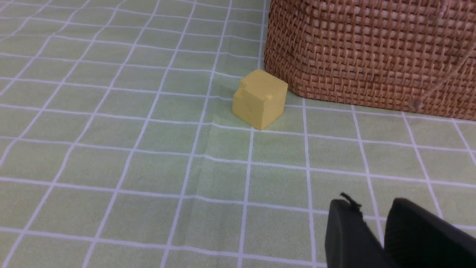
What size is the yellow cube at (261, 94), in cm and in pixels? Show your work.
Actual size ≈ 4.7 cm
Opposite edges: (247, 123), (272, 75)
Size in pixels = sqrt((272 - 247)^2 + (123 - 75)^2) = 54 px
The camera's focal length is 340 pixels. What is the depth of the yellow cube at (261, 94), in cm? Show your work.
Depth = focal length * actual size / size in pixels = 340 * 4.7 / 54 = 29.6 cm
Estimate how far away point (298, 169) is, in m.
0.274
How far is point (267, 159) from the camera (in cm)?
27.9
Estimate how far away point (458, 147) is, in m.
0.304
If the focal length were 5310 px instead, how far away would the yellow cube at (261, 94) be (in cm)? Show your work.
Depth = focal length * actual size / size in pixels = 5310 * 4.7 / 54 = 462.2 cm
